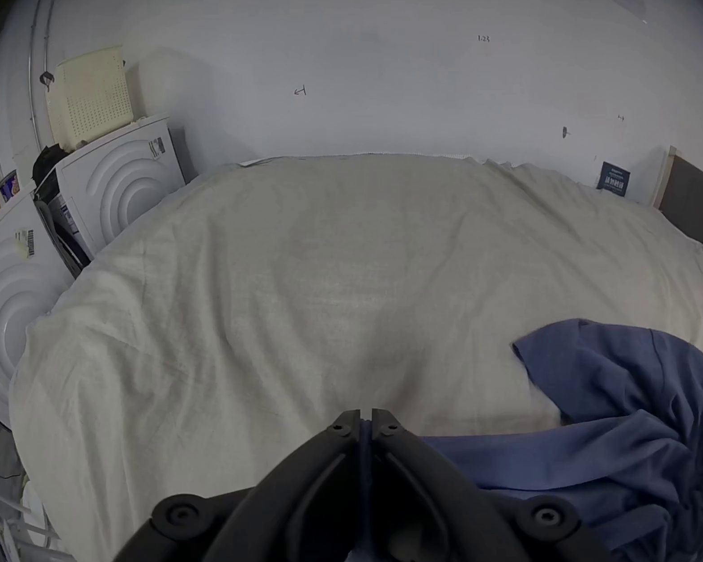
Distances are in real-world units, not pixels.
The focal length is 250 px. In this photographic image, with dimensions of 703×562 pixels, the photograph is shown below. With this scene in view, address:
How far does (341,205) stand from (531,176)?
572 millimetres

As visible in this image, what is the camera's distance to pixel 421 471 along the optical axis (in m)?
0.06

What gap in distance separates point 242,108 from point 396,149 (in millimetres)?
654

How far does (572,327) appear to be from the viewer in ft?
0.60

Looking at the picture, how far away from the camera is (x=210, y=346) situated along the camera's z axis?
23.4 centimetres

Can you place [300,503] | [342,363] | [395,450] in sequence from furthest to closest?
1. [342,363]
2. [395,450]
3. [300,503]

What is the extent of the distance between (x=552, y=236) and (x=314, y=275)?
39.0 centimetres

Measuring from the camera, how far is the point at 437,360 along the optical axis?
0.20 metres

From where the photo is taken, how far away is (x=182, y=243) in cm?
41.5

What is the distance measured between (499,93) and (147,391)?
112.2 cm

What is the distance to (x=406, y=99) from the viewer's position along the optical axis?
0.73 meters

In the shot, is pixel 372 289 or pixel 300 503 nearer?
pixel 300 503

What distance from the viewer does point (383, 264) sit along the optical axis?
30.8cm

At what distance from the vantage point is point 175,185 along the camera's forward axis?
0.92m

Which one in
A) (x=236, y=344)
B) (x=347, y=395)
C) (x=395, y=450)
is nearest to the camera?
(x=395, y=450)

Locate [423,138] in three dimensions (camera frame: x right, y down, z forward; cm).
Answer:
(25.1, -51.3, 80.3)

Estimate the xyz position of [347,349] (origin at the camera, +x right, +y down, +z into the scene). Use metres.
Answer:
(-0.004, 0.061, 0.221)

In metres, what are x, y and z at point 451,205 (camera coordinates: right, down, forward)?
(0.179, -0.140, 0.430)

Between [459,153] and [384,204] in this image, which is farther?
[459,153]

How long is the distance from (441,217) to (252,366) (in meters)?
0.35

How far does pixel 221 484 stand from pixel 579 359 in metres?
0.31

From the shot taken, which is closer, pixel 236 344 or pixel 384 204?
pixel 236 344

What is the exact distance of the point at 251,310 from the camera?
0.876 feet
